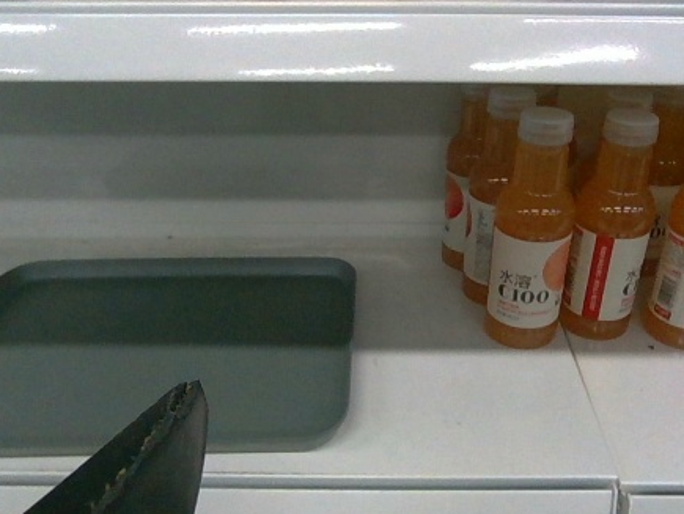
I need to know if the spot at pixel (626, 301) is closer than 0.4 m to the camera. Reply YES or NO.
NO.
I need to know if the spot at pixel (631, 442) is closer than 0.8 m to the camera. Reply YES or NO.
YES.
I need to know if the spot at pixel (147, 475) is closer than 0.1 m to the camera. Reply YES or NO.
YES.
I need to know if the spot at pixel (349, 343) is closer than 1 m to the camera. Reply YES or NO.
YES.
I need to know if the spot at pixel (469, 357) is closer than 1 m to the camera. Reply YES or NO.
YES.
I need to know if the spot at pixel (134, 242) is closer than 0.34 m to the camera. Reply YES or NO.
NO.
